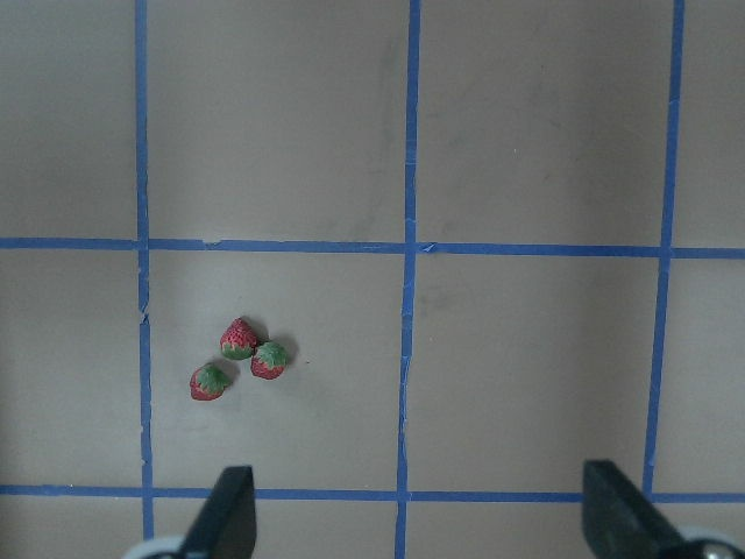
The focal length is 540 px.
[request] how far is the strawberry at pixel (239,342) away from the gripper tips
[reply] Approx. 34.0 centimeters.
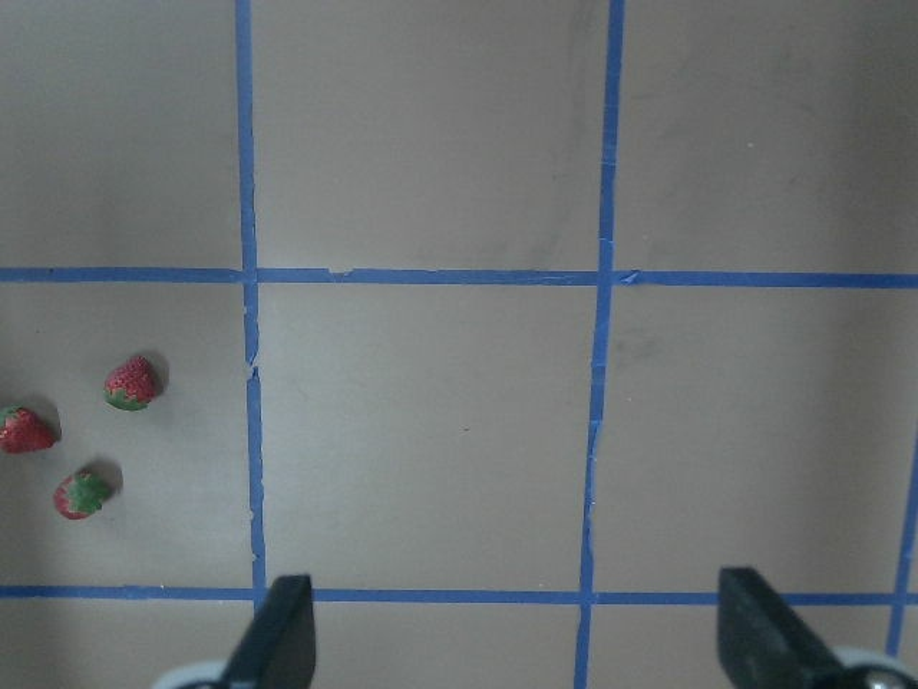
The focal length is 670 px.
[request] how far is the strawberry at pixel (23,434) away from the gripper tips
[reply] Approx. 42.6 centimeters.
